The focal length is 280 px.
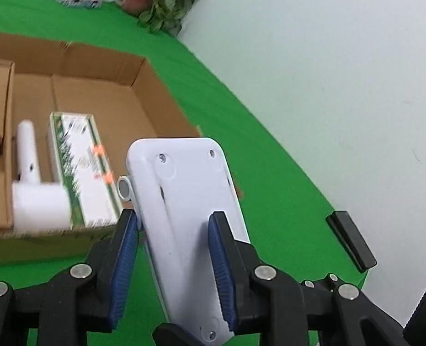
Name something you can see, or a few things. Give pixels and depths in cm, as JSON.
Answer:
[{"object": "box", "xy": [98, 65], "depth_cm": 45.7}]

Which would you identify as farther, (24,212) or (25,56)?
(25,56)

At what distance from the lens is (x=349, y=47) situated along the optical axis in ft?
2.033

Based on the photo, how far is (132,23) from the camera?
923 millimetres

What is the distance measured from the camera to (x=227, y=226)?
4.48 inches

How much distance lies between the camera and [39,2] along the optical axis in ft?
2.142

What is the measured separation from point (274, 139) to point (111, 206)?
595 millimetres

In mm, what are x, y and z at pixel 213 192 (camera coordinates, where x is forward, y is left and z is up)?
(139, 0, -10)

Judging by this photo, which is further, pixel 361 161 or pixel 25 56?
pixel 361 161

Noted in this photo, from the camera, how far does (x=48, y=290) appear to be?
0.210ft

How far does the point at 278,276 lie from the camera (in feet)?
0.266

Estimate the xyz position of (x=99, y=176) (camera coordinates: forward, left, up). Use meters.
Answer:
(0.289, 0.123, -0.006)

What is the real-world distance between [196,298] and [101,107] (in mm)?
403

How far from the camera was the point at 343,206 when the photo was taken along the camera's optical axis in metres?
0.673

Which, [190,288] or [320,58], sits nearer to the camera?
[190,288]

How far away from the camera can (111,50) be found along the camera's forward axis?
1.472 ft

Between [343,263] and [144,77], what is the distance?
0.550 meters

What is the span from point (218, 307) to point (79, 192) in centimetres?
20.0
